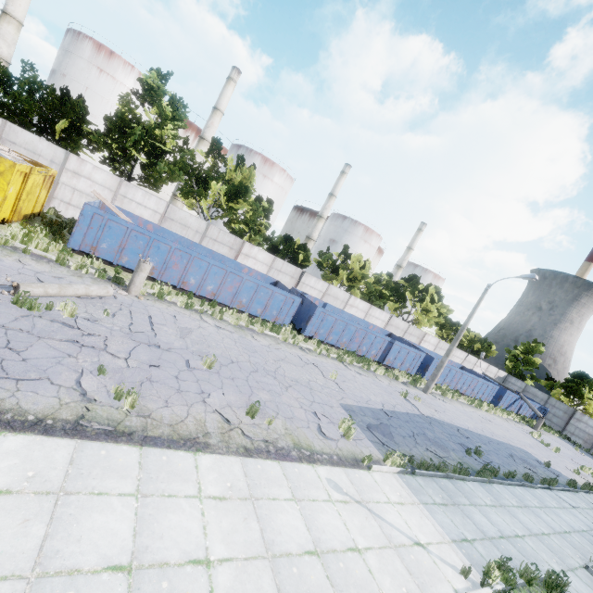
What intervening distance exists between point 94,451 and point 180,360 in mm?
4115

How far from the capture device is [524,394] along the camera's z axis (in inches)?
1654

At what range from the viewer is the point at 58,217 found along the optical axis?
15.7m

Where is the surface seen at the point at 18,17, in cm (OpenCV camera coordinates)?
(-3279, -3301, 3503)

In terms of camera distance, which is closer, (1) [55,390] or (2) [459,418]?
(1) [55,390]

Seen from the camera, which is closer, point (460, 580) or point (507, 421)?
point (460, 580)

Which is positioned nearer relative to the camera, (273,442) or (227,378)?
(273,442)

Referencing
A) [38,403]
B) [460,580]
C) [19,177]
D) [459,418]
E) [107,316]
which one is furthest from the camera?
[459,418]

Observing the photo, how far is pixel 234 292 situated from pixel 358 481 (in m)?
11.4

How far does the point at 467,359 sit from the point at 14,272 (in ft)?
146

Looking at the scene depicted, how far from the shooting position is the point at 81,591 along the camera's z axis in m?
3.25

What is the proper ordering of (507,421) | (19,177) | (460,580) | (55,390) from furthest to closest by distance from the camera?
(507,421) > (19,177) > (460,580) > (55,390)

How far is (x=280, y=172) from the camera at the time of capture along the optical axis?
51.7 metres

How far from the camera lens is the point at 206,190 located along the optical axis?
78.6ft

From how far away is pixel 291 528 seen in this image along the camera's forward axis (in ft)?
17.4

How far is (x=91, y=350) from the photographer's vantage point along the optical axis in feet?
23.9

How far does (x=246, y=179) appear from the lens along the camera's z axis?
24438 millimetres

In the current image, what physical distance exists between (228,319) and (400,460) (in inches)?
377

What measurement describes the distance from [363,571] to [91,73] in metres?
54.8

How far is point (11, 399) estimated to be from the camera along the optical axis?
5.00m

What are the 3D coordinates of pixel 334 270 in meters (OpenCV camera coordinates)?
(4.16, -2.86, 32.09)

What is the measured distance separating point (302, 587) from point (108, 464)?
3535 millimetres

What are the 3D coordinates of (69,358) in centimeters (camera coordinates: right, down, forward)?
(-510, 138, 665)
